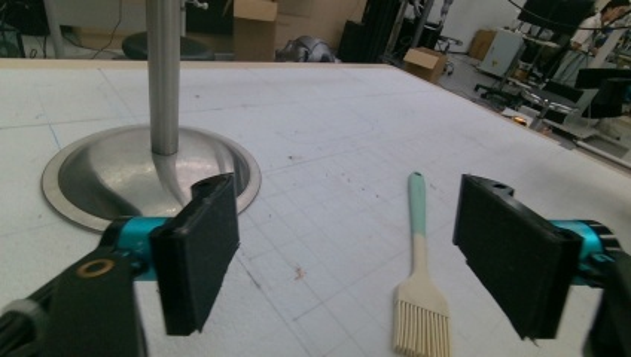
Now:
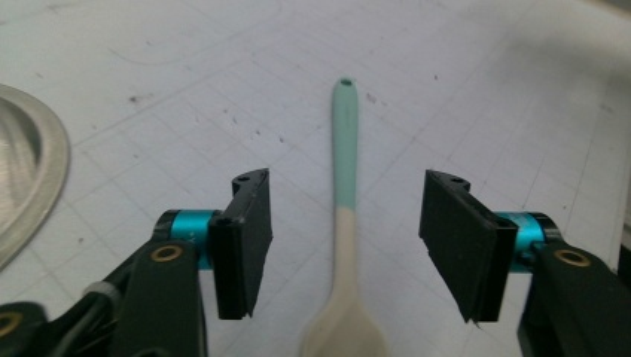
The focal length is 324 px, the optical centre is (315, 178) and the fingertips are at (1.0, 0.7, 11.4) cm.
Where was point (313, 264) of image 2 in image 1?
[399, 259]
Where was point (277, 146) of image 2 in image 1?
[375, 198]
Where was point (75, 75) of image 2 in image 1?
[259, 139]
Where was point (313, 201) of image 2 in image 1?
[398, 229]
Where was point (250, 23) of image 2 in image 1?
[355, 132]
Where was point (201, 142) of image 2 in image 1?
[330, 186]
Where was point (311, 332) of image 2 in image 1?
[401, 288]
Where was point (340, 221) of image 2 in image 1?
[416, 240]
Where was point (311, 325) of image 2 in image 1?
[401, 285]
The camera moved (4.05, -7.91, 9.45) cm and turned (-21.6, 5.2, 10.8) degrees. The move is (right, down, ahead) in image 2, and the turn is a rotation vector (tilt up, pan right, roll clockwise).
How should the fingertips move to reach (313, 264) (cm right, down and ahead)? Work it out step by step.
In image 1: (399, 259)
Lens distortion: small
With the camera's turn undone = (399, 259) rotated by (21.6, -5.2, -10.8) degrees = (369, 121)
Parallax in y = 121 - 264 = -143 px
Pixels from centre = 121 - 178 = -57 px
Depth = (focal length * move down - pixels from centre * move ahead) / parallax = (324 * (-7.91) - (-57) * 9.45) / (-143) = (-2562.84 - (-538.65)) / (-143) = -2024.19 / (-143) = 14.2 cm
Right of the camera = (x - centre x) * depth / focal length = (313 - 315) * 14.2 / 324 = -0.1 cm
Down from the camera = (y - centre y) * depth / focal length = (264 - 178) * 14.2 / 324 = 3.8 cm
Offset = (right, down, depth) - fingertips = (-0.1, 3.8, 14.2) - (1.0, 0.7, 11.4) = (-1.1, 3.1, 2.8) cm
Would the fingertips close on that exact spot? no
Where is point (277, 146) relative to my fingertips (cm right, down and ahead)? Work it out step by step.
In image 1: (375, 198)
Lens distortion: small
With the camera's turn undone = (375, 198) rotated by (21.6, -5.2, -10.8) degrees = (338, 64)
Parallax in y = 64 - 146 = -82 px
Pixels from centre = 64 - 178 = -114 px
Depth = (focal length * move down - pixels from centre * move ahead) / parallax = (324 * (-7.91) - (-114) * 9.45) / (-82) = (-2562.84 - (-1077.3)) / (-82) = -1485.54 / (-82) = 18.1 cm
Right of the camera = (x - centre x) * depth / focal length = (277 - 315) * 18.1 / 324 = -2.1 cm
Down from the camera = (y - centre y) * depth / focal length = (146 - 178) * 18.1 / 324 = -1.8 cm
Offset = (right, down, depth) - fingertips = (-2.1, -1.8, 18.1) - (1.0, 0.7, 11.4) = (-3.1, -2.5, 6.7) cm
Would the fingertips close on that exact spot? no
